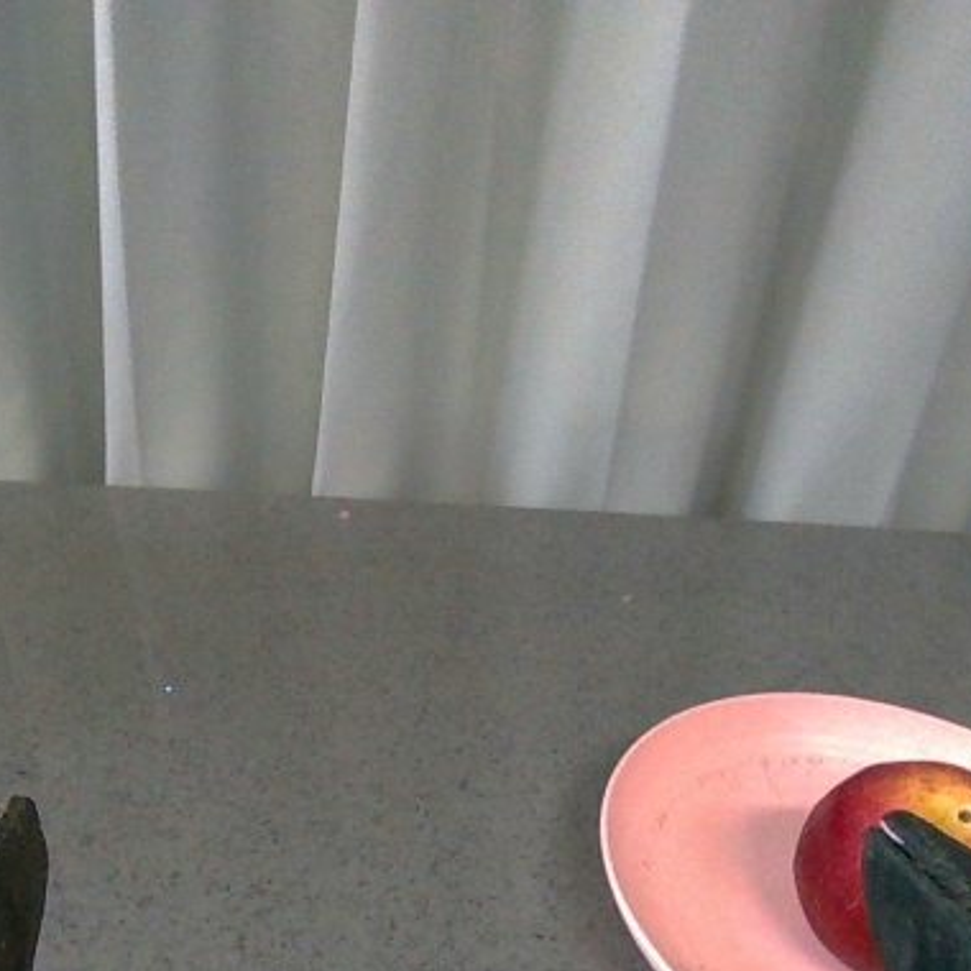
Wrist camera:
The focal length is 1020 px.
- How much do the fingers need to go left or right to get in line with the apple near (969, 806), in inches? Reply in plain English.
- Lining my fingers up with the apple near (969, 806) takes a sideways move of 8.1 inches to the right.
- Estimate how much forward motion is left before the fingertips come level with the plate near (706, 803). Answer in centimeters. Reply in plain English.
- In the pointing direction, the distance still to close between the jaws and the plate near (706, 803) is 27.5 centimeters.
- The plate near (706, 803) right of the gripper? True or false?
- true
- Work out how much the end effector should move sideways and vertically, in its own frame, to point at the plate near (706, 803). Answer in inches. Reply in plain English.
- To center the plate near (706, 803) on the tool axis, the gripper moves 5.9 inches to the right and 8.8 inches down.
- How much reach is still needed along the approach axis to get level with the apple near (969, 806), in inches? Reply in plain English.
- The along-axis distance from the fingertips to the apple near (969, 806) works out to 7.7 inches.
